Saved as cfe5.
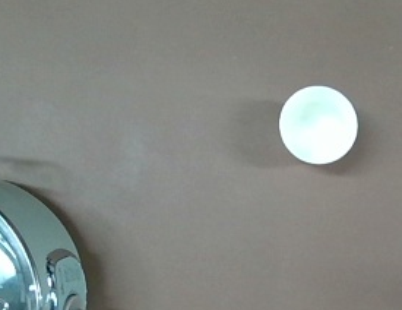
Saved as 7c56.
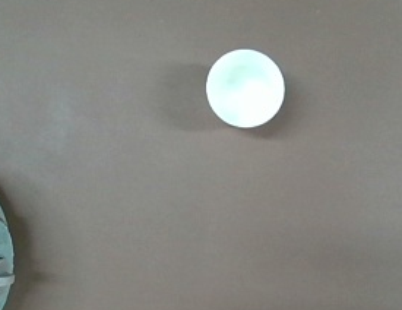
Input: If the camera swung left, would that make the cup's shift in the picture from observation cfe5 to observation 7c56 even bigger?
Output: No.
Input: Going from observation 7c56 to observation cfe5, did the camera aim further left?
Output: Yes.
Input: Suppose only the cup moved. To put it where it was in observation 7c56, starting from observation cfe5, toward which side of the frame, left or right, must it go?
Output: Left.
